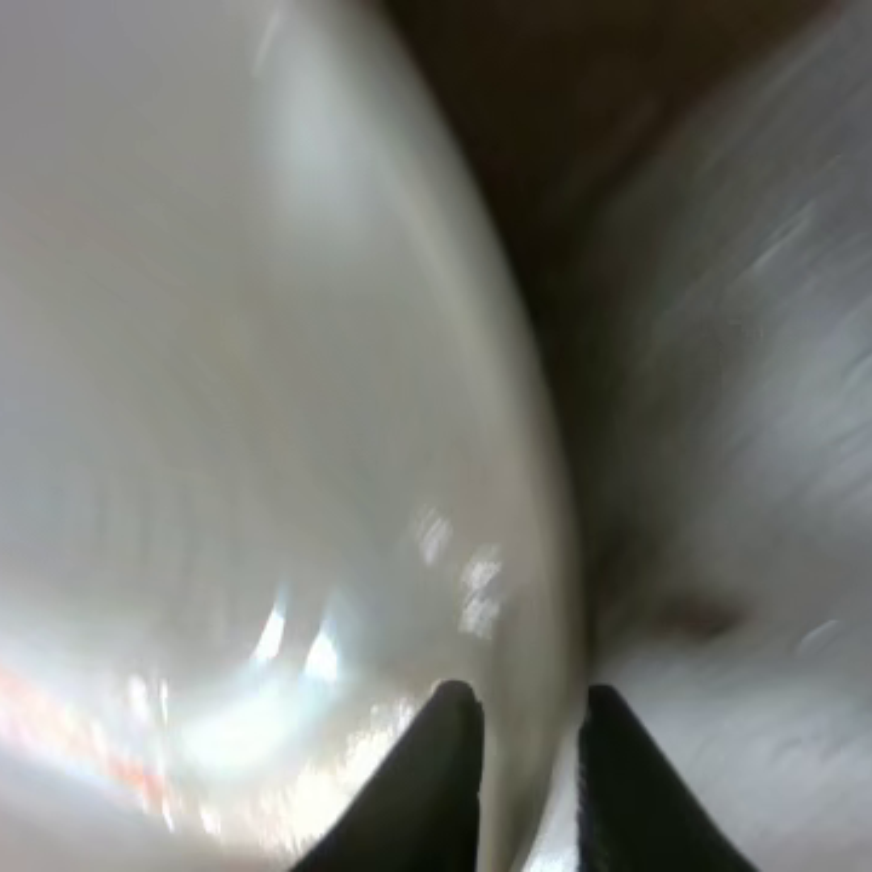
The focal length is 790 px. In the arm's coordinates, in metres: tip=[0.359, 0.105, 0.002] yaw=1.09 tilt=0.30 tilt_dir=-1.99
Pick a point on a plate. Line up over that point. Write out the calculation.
Plate: at (119, 437)
Spot straight below the gripper: (548, 658)
Offset right in the picture ≈ -0.064 m
Offset up in the picture ≈ 0.023 m
Picture right, in the arm's axes = (cos(yaw), sin(yaw)) = (cos(1.09), sin(1.09)) = (0.462, 0.887)
Picture up, in the arm's axes = (-sin(yaw), cos(yaw)) = (-0.887, 0.462)
Move = offset right * picture right + offset up * picture up = -0.064 * (0.462, 0.887) + 0.023 * (-0.887, 0.462) = (-0.050, -0.046) m
Goal = tip + move = (0.359, 0.105) + (-0.050, -0.046) = (0.309, 0.059) m
Length of the move = sqrt((-0.050)^2 + (-0.046)^2) = 0.068 m
Already lined up (within 0.02 m)? 0.068 >= 0.02, so no
